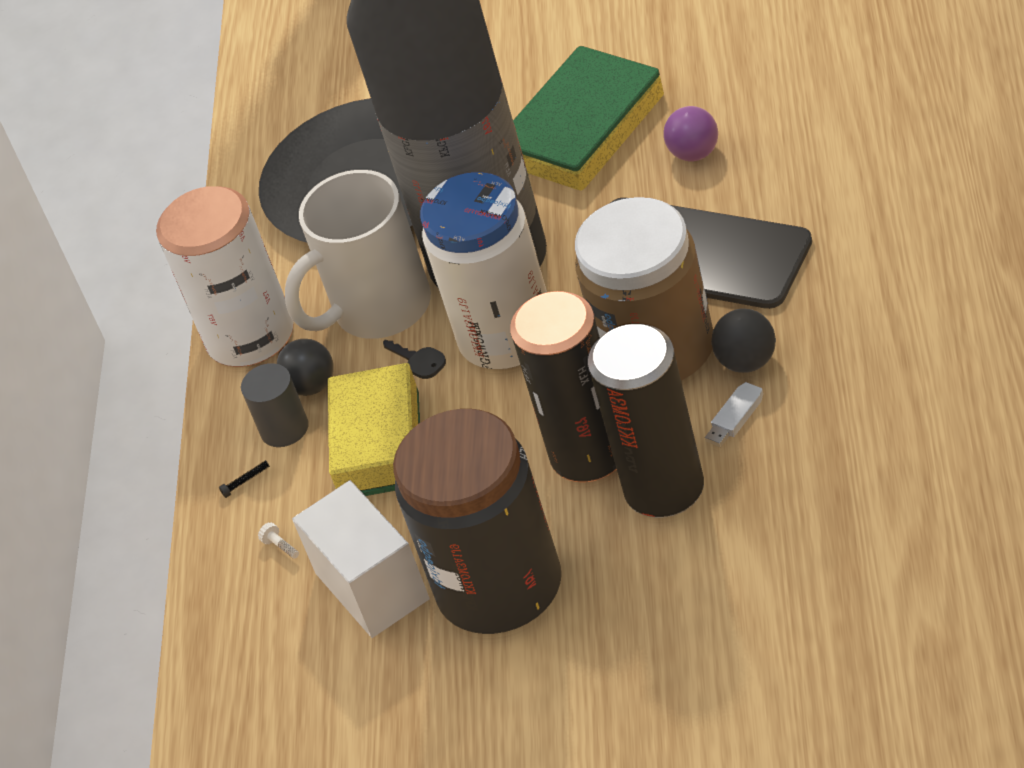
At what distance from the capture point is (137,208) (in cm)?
288.9

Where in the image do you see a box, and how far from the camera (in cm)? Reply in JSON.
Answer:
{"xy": [361, 558], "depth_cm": 158.2}

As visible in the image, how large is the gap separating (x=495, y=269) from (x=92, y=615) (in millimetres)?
968

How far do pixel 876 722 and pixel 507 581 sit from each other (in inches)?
9.41

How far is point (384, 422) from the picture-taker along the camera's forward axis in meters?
1.70

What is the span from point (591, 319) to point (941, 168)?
348 mm

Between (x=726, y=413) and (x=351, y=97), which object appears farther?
(x=351, y=97)

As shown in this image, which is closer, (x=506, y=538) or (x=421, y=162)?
(x=506, y=538)

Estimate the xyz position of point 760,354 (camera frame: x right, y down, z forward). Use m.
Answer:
(0.164, -0.019, 1.673)

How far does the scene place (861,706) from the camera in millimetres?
1504

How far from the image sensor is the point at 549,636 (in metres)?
1.59

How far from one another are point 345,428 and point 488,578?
0.20 meters

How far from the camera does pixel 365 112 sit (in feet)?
6.36

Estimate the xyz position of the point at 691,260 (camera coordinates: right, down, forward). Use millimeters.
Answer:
(117, -80, 1649)

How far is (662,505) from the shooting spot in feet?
5.30

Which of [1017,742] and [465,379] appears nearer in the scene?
[1017,742]

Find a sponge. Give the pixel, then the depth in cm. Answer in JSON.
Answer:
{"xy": [585, 115], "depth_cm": 186.4}

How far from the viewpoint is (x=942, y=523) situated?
158.2 centimetres

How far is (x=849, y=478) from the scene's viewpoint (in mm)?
1621
